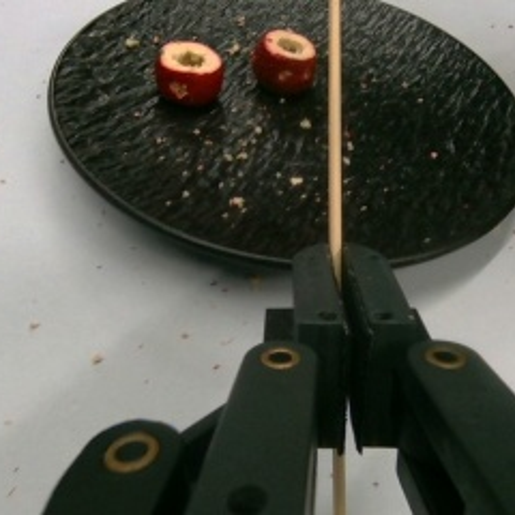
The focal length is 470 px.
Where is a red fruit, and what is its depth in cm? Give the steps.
Location: (187, 65)
Endpoints: (155, 74), (222, 74)
Size in the image = 222 - 155 = 67 px
True size ≈ 2.8 cm
Depth = focal length × true size / size in the image = 470 × 2.8 / 67 = 19.6 cm
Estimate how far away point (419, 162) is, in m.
0.202
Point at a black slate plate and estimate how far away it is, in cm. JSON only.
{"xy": [215, 170], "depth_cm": 18.2}
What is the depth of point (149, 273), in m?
0.163
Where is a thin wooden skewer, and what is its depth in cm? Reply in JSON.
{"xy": [335, 269], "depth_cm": 9.7}
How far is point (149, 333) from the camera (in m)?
0.149
